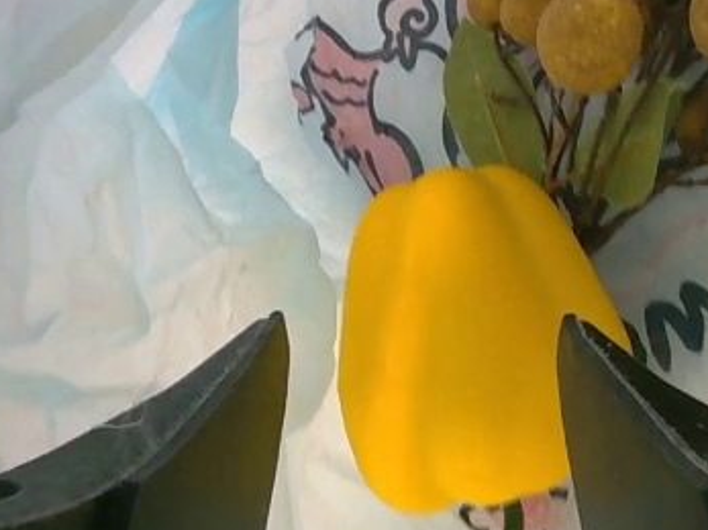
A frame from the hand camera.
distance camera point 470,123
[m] It's about 0.253 m away.
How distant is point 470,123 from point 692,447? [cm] Best guess: 18.1 cm.
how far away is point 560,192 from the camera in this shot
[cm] Its depth is about 23.2 cm.
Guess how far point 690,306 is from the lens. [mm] It's roughly 222 mm from the lens.
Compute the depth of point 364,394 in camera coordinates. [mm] About 203 mm from the camera.
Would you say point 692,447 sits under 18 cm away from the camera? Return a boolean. True
